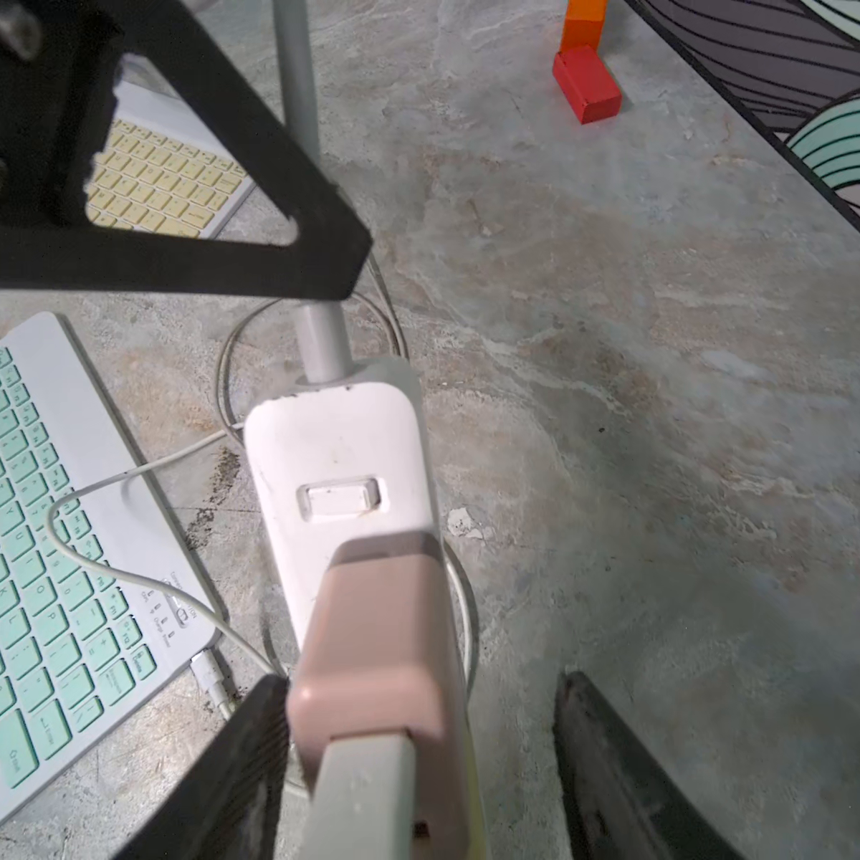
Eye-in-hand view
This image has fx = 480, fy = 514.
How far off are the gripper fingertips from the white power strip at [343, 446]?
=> About 4.9 cm straight-line.
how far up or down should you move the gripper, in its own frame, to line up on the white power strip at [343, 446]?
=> Go 4.0 cm up.
